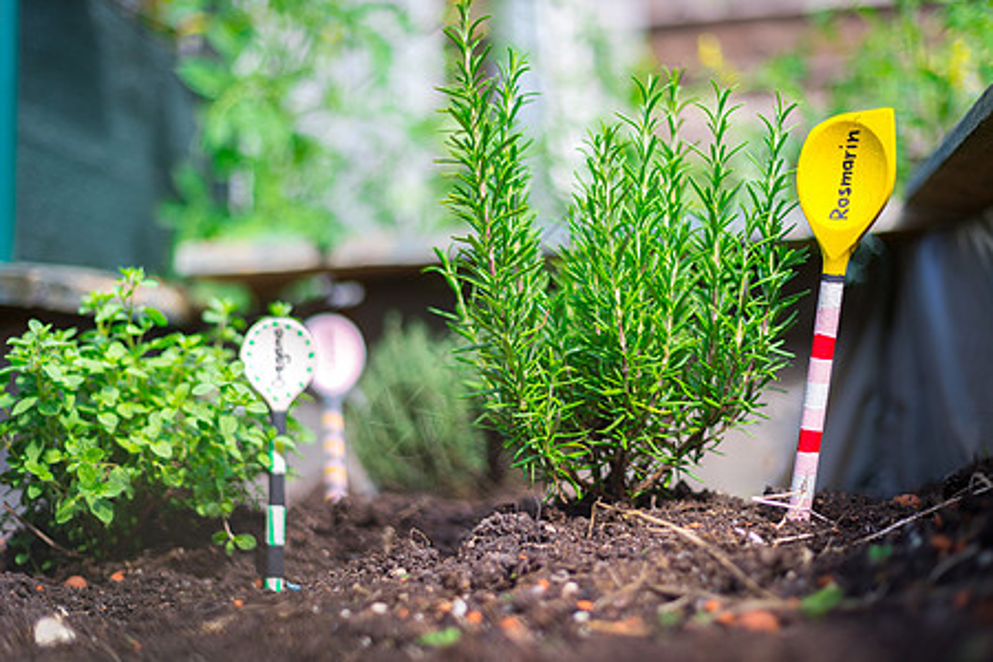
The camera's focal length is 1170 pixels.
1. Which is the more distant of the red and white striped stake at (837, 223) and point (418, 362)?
Point (418, 362).
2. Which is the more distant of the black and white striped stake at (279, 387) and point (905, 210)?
Point (905, 210).
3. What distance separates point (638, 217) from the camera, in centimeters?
~75.7cm.
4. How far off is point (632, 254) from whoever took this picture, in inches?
~29.9in.
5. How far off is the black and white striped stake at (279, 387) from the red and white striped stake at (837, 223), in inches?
~15.6in.
